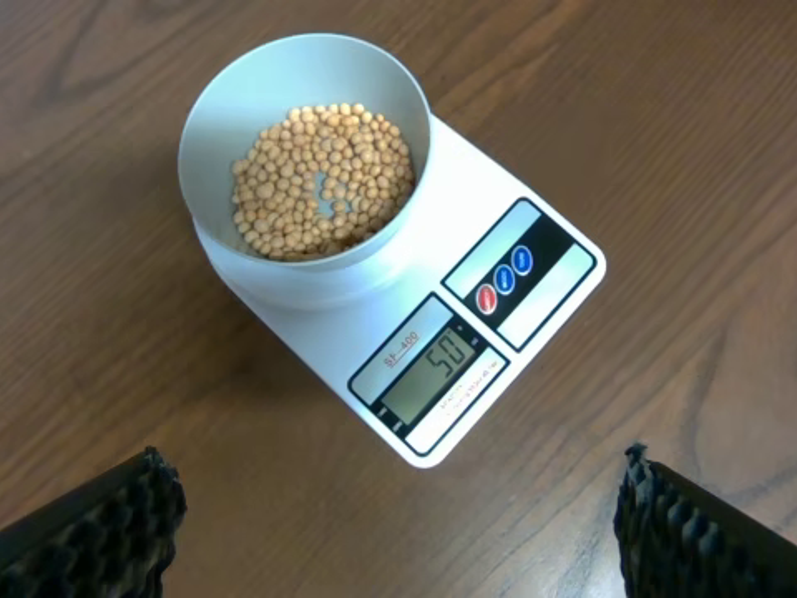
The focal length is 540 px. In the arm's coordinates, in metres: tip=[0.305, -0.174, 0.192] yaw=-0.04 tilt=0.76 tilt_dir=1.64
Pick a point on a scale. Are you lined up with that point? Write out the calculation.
Scale: at (419, 318)
Where the gripper would land if lowered straight down: (438, 472)
Error right in the image ≈ -0.009 m
Error up in the image ≈ 0.078 m
Image right, in the arm's axes = (cos(yaw), sin(yaw)) = (cos(-0.04), sin(-0.04)) = (0.999, -0.040)
Image up, in the arm's axes = (-sin(yaw), cos(yaw)) = (0.040, 0.999)
Move = error right * image right + error up * image up = -0.009 * (0.999, -0.040) + 0.078 * (0.040, 0.999) = (-0.006, 0.078) m
Target = tip + move = (0.305, -0.174) + (-0.006, 0.078) = (0.299, -0.096) m
Distance to move = sqrt((-0.006)^2 + 0.078^2) = 0.078 m
Lined up (within 0.02 m)? 0.078 >= 0.02, so no
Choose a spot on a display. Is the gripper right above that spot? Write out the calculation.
Display: at (449, 354)
Where the gripper would land if lowered straight down: (438, 472)
Error right in the image ≈ 0.006 m
Error up in the image ≈ 0.059 m
Image right, in the arm's axes = (cos(yaw), sin(yaw)) = (cos(-0.04), sin(-0.04)) = (0.999, -0.040)
Image up, in the arm's axes = (-sin(yaw), cos(yaw)) = (0.040, 0.999)
Move = error right * image right + error up * image up = 0.006 * (0.999, -0.040) + 0.059 * (0.040, 0.999) = (0.008, 0.059) m
Target = tip + move = (0.305, -0.174) + (0.008, 0.059) = (0.313, -0.115) m
Distance to move = sqrt(0.008^2 + 0.059^2) = 0.060 m
Lined up (within 0.02 m)? 0.060 >= 0.02, so no
